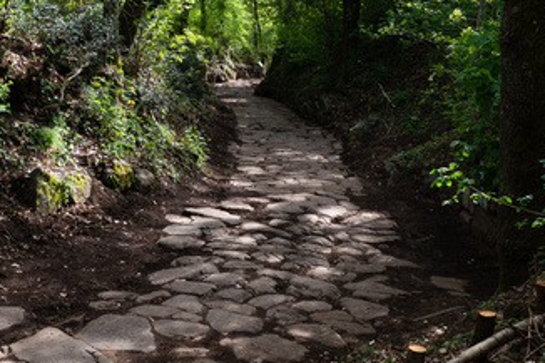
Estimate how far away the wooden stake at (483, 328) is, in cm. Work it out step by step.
Opposite edges: (483, 309), (477, 342)
Real span ≈ 19.5 cm
Span in pixels = √((483 - 477)² + (342 - 309)²) = 34 px
Focal length ≈ 650 px
Depth = focal length × real span / span in pixels = 650 × 19.5 / 34 = 372.8 cm
